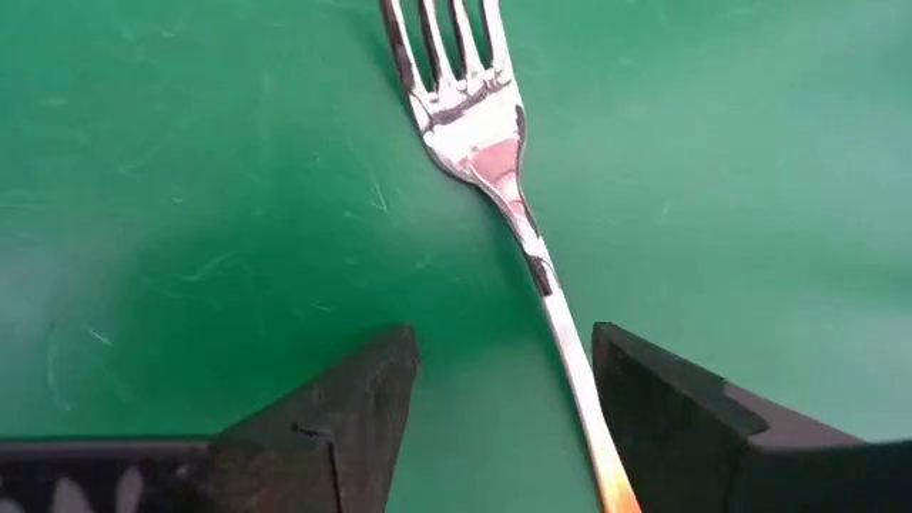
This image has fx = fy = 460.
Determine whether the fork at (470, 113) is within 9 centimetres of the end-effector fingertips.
yes
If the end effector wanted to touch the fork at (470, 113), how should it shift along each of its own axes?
0.8 centimetres to the left, 5.1 centimetres up, 1.4 centimetres forward
